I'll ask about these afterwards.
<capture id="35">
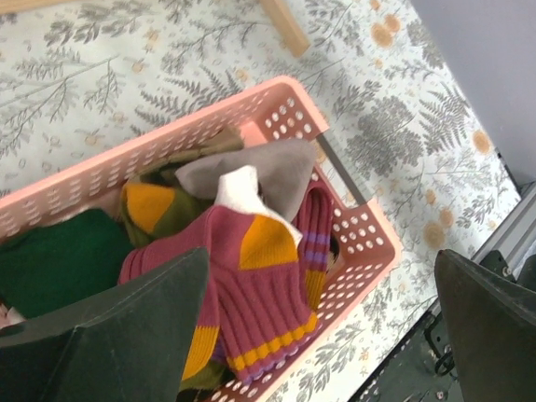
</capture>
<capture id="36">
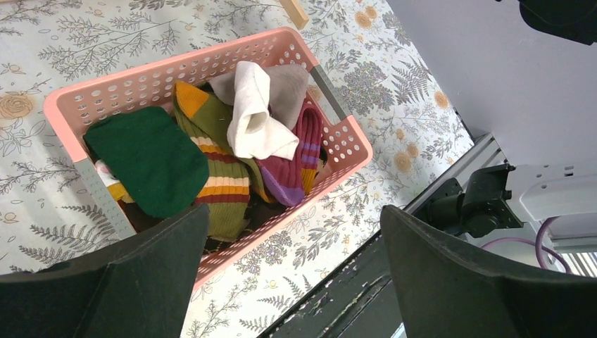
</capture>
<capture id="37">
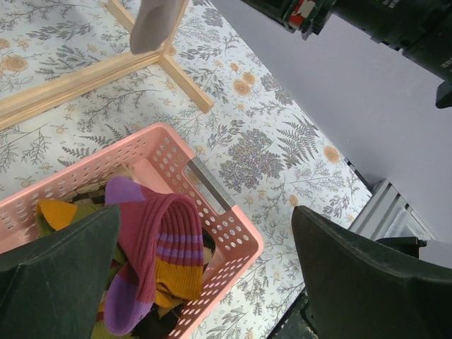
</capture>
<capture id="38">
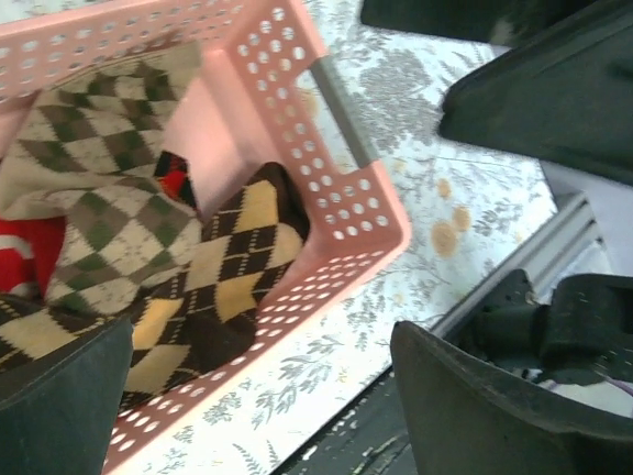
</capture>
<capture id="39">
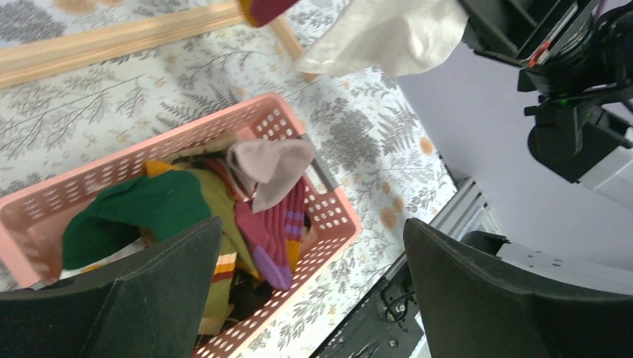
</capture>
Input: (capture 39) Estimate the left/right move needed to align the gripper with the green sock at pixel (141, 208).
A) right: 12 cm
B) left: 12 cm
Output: B
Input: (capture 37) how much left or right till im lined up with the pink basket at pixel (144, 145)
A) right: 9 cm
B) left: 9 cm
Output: B
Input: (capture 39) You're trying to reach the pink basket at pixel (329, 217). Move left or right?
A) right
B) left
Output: A
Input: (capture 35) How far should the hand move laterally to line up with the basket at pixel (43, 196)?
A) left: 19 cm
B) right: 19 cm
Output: A
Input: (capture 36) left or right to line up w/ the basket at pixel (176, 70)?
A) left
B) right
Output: A
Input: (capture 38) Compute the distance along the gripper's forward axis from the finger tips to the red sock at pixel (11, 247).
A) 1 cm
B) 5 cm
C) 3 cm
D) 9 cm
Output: D
